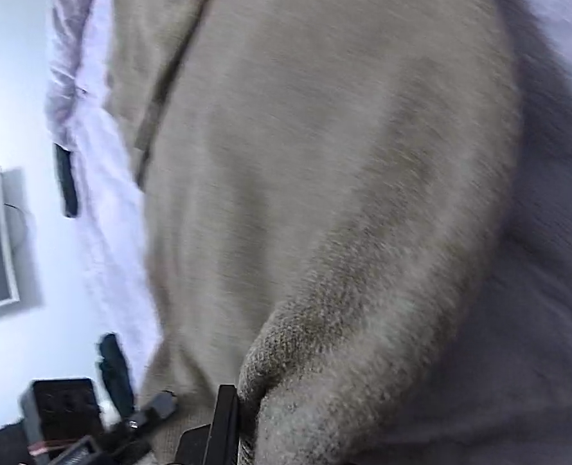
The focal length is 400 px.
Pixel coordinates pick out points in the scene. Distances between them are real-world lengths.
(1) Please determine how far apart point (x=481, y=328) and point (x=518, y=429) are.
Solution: About 3.7 cm
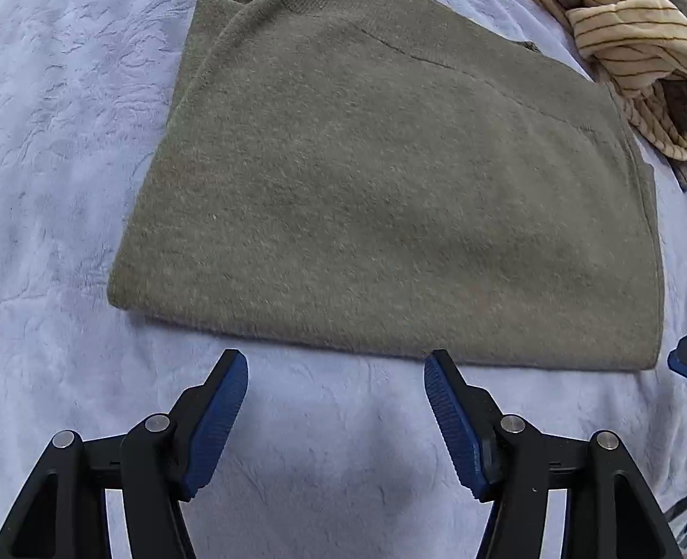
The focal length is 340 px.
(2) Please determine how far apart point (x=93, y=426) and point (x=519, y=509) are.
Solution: About 20.0 cm
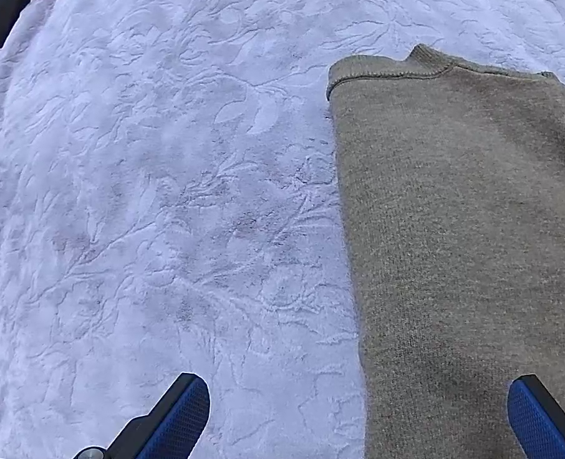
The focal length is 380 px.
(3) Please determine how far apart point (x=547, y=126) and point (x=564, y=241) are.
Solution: About 8.3 cm
